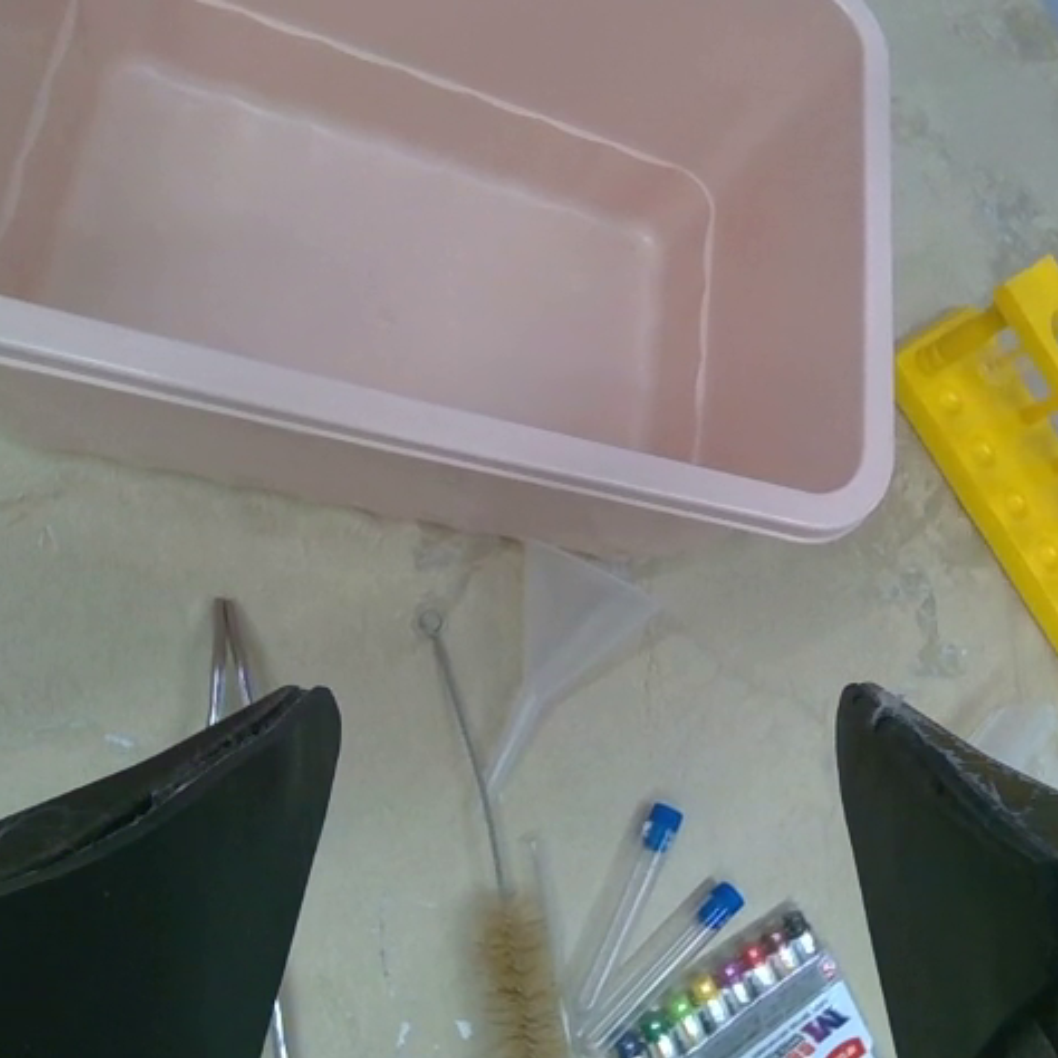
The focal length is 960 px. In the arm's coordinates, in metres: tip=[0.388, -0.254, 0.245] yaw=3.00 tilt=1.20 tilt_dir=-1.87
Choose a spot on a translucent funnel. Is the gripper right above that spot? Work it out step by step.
Translucent funnel: pixel (588, 612)
Going straight down, the gripper lands at: (364, 802)
Error right in the picture: about 0.084 m
Error up in the picture: about 0.080 m
Picture right, in the arm's axes = (cos(yaw), sin(yaw)) = (cos(3.00), sin(3.00)) = (-0.990, 0.141)
Picture up, in the arm's axes = (-sin(yaw), cos(yaw)) = (-0.141, -0.990)
Move = error right * picture right + error up * picture up = 0.084 * (-0.990, 0.141) + 0.080 * (-0.141, -0.990) = (-0.094, -0.067) m
Target = tip + move = (0.388, -0.254) + (-0.094, -0.067) = (0.294, -0.321) m
Length of the move = sqrt((-0.094)^2 + (-0.067)^2) = 0.115 m
Lined up (within 0.02 m)? 0.115 >= 0.02, so no
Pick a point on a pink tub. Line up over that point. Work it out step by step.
Pink tub: pixel (411, 257)
Going straight down, the gripper lands at: (364, 802)
Error right in the picture: about -0.004 m
Error up in the picture: about 0.222 m
Picture right, in the arm's axes = (cos(yaw), sin(yaw)) = (cos(3.00), sin(3.00)) = (-0.990, 0.141)
Picture up, in the arm's axes = (-sin(yaw), cos(yaw)) = (-0.141, -0.990)
Move = error right * picture right + error up * picture up = -0.004 * (-0.990, 0.141) + 0.222 * (-0.141, -0.990) = (-0.027, -0.220) m
Target = tip + move = (0.388, -0.254) + (-0.027, -0.220) = (0.361, -0.474) m
Length of the move = sqrt((-0.027)^2 + (-0.220)^2) = 0.222 m
Lined up to begin with (within 0.02 m)? 0.222 >= 0.02, so no
